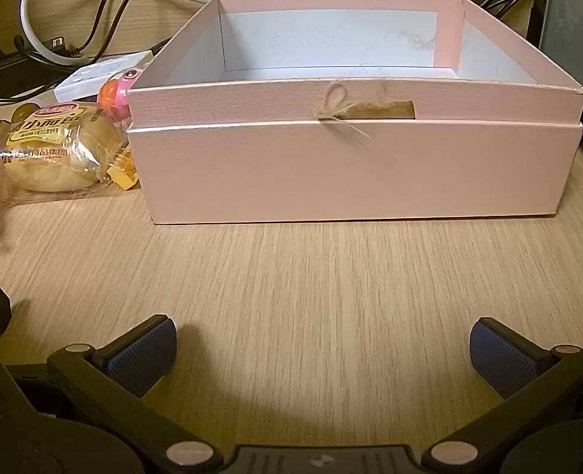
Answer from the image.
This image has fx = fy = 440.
Nearer to camera: point (250, 381), or point (263, 227)?
Answer:
point (250, 381)
how far point (76, 154) from point (157, 105)
Give it in cm.
Answer:
7.9
I want to know how far point (364, 394) is from point (535, 33). Give it in cm.
Answer:
29.6
i need the depth for point (554, 324)
Give it in cm.
Answer:
14.4
